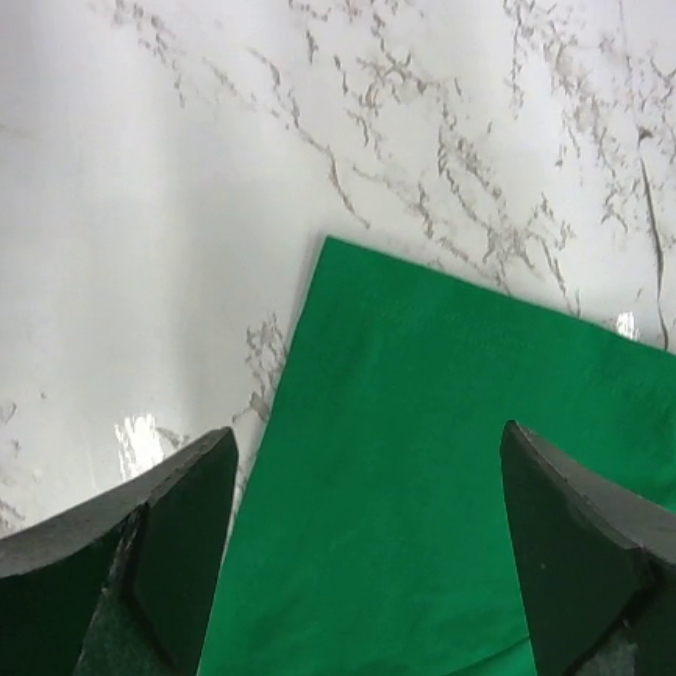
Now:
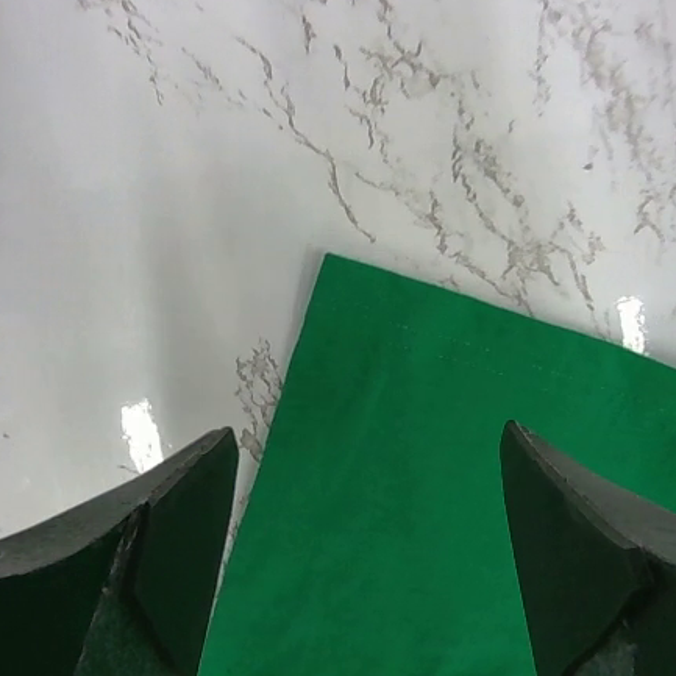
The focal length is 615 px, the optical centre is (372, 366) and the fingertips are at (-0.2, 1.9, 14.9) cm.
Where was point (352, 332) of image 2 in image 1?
[349, 307]
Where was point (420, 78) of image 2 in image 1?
[409, 85]
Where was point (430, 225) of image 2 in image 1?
[418, 213]
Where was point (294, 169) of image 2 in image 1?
[298, 163]
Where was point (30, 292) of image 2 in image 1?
[66, 273]
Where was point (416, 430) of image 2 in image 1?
[406, 396]
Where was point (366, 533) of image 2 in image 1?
[360, 488]
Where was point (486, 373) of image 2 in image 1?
[469, 346]
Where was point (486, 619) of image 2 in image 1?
[471, 570]
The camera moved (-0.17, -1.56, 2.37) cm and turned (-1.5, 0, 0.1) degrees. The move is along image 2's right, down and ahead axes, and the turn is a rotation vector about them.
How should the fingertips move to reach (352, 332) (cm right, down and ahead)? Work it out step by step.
Match in image 1: (349, 307)
Lens distortion: small
With the camera's turn undone = (349, 307) rotated by (1.5, 0, -0.1) degrees = (349, 291)
Disparity in y = 291 - 332 = -41 px
Pixels from centre = 291 - 366 = -75 px
Depth = (focal length * move down - pixels from centre * move ahead) / disparity = (615 * (-1.56) - (-75) * 2.37) / (-41) = (-959.4 - (-177.75)) / (-41) = -781.65 / (-41) = 19.1 cm
Right of the camera = (x - centre x) * depth / focal length = (352 - 372) * 19.1 / 615 = -0.6 cm
Down from the camera = (y - centre y) * depth / focal length = (332 - 366) * 19.1 / 615 = -1.1 cm
From the fingertips = (right, down, depth) - fingertips = (-0.6, -1.1, 19.1) - (-0.2, 1.9, 14.9) = (-0.4, -3.0, 4.2) cm
Between the fingers? no
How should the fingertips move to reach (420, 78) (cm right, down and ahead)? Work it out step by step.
Match in image 1: (409, 85)
Lens distortion: small
With the camera's turn undone = (409, 85) rotated by (1.5, 0, -0.1) degrees = (409, 65)
Disparity in y = 65 - 78 = -13 px
Pixels from centre = 65 - 366 = -301 px
Depth = (focal length * move down - pixels from centre * move ahead) / disparity = (615 * (-1.56) - (-301) * 2.37) / (-13) = (-959.4 - (-713.37)) / (-13) = -246.03 / (-13) = 18.9 cm
Right of the camera = (x - centre x) * depth / focal length = (420 - 372) * 18.9 / 615 = 1.5 cm
Down from the camera = (y - centre y) * depth / focal length = (78 - 366) * 18.9 / 615 = -8.9 cm
From the fingertips = (right, down, depth) - fingertips = (1.5, -8.9, 18.9) - (-0.2, 1.9, 14.9) = (1.7, -10.8, 4.0) cm
Between the fingers? no
